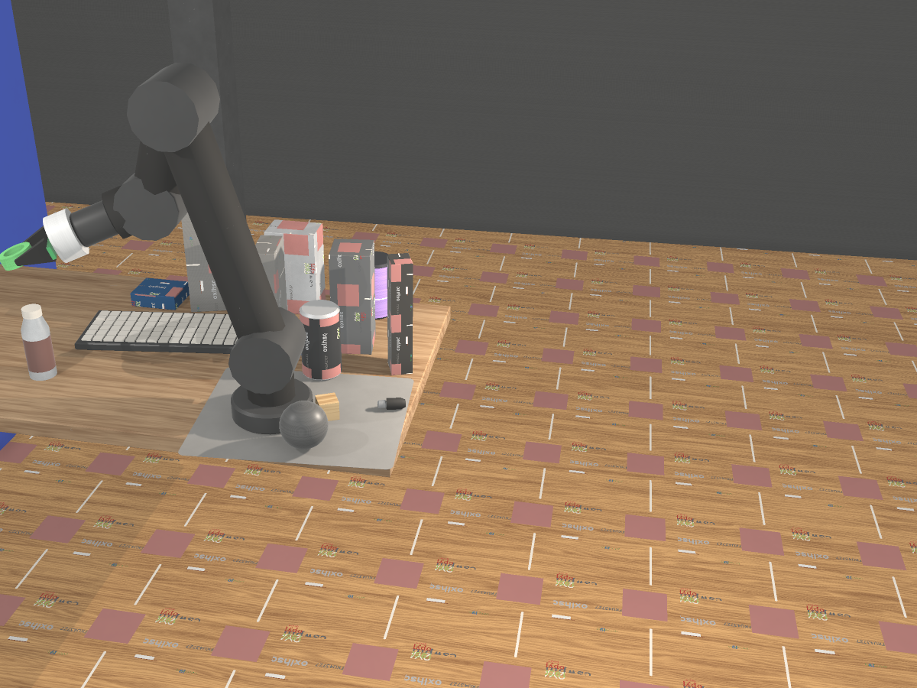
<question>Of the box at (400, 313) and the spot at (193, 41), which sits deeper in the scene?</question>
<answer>the spot at (193, 41)</answer>
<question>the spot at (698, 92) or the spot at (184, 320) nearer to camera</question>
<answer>the spot at (184, 320)</answer>
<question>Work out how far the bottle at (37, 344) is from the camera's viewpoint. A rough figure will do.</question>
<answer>approximately 1.7 m</answer>
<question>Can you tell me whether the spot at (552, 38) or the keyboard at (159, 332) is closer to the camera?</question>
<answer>the keyboard at (159, 332)</answer>
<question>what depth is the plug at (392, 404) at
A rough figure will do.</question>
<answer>approximately 1.6 m</answer>
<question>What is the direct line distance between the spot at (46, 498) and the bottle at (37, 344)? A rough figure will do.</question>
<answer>approximately 1.3 m</answer>
